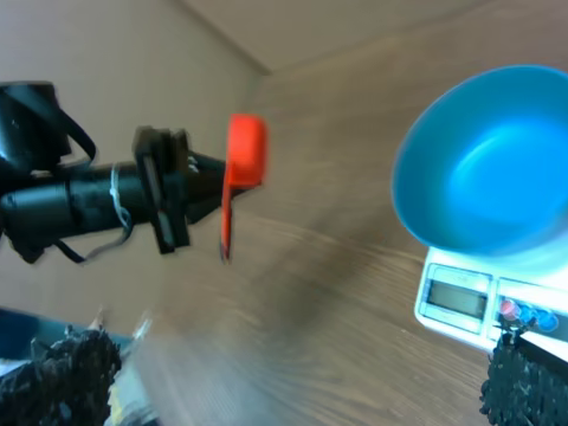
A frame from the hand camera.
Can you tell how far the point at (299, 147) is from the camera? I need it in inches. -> 28.7 inches.
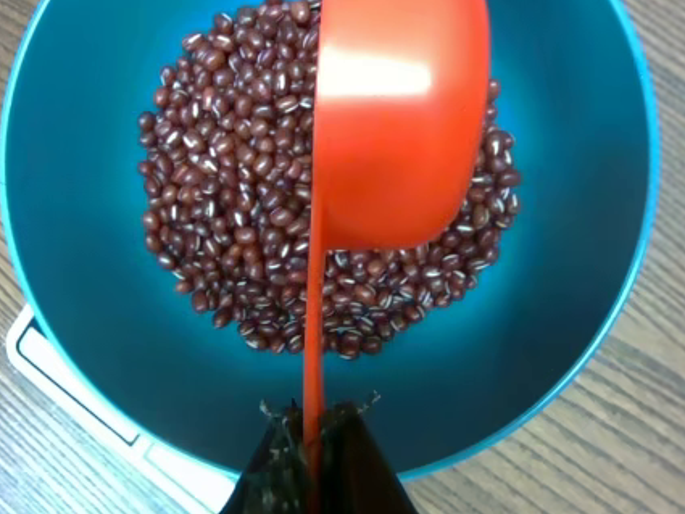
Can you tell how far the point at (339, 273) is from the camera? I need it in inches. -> 7.1 inches.
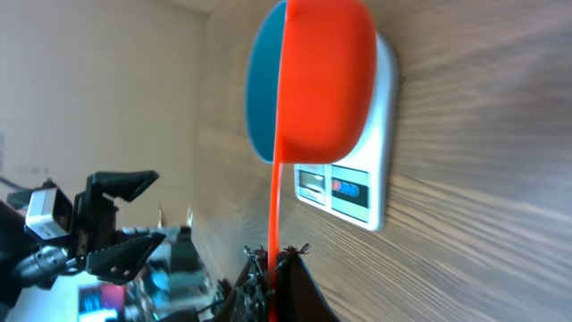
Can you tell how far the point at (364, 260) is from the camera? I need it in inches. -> 12.8 inches.
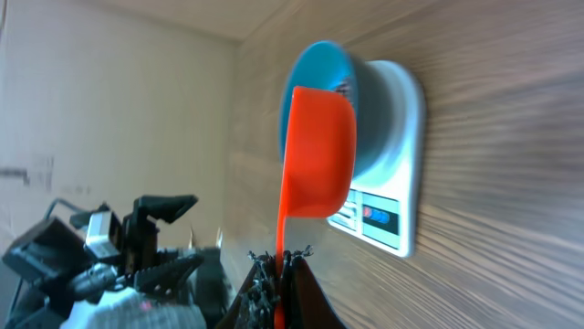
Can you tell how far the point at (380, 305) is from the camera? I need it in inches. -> 14.1 inches.
